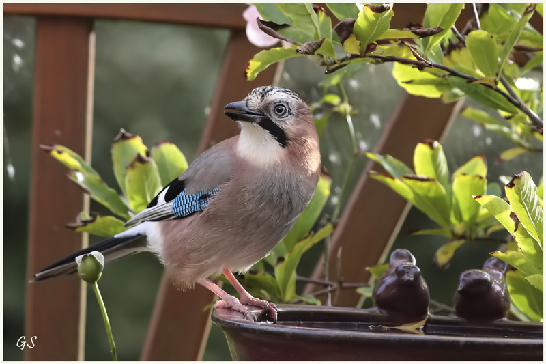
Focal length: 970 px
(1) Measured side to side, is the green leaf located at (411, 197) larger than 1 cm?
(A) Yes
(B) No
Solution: A
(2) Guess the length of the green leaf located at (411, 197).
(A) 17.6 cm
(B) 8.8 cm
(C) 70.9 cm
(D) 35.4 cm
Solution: B
